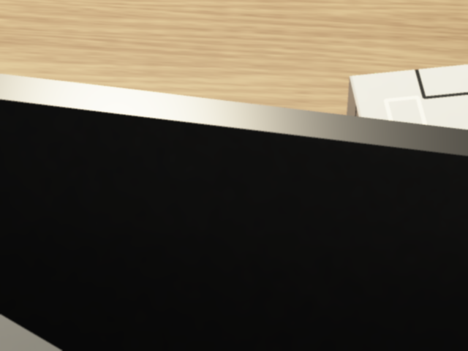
Of the spot at (x=317, y=131) and the spot at (x=48, y=280), which is a longer way from the camera?
A: the spot at (x=317, y=131)
B: the spot at (x=48, y=280)
Answer: B
If I'm looking through this camera, how far away is the spot at (x=347, y=261)?
A: 19 cm
B: 39 cm
Answer: B
How far is the spot at (x=443, y=280) from me, looking through this camera?
A: 20 cm
B: 6 cm
C: 11 cm
D: 39 cm
Answer: D
Give me the range from the camera to the spot at (x=265, y=256).
A: 86 cm
B: 40 cm
C: 127 cm
D: 58 cm
Answer: B
